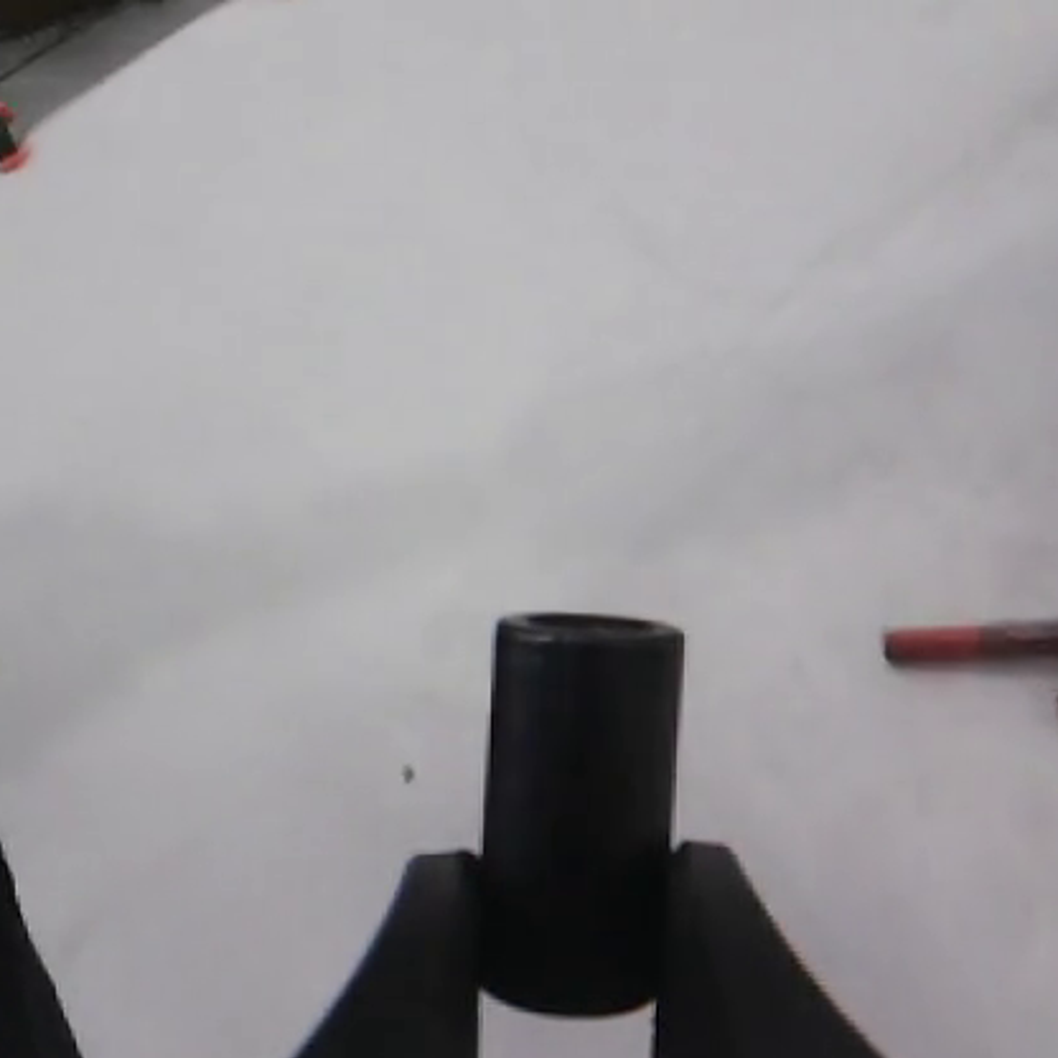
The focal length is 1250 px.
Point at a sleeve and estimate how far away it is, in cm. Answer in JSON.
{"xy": [586, 738], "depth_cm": 11.1}
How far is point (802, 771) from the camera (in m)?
0.35
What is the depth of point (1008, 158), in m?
0.46
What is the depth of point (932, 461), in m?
0.40
